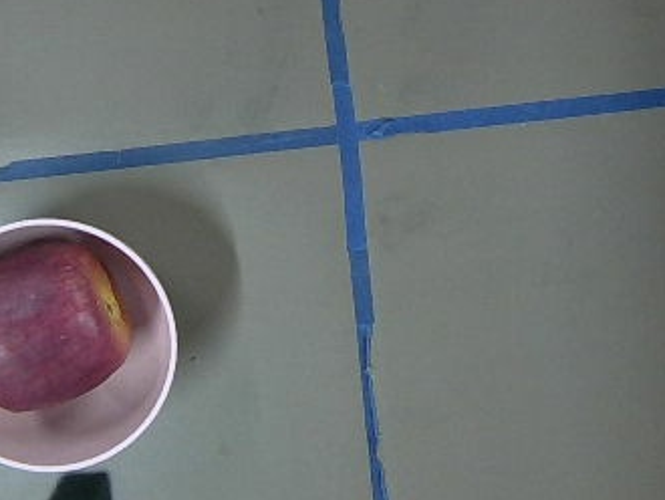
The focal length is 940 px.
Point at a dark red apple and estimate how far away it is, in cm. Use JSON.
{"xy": [43, 329], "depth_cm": 42.8}
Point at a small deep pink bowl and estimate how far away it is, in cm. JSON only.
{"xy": [69, 436], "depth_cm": 46.3}
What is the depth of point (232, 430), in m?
0.495
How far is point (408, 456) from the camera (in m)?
0.497
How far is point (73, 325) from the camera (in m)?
0.429
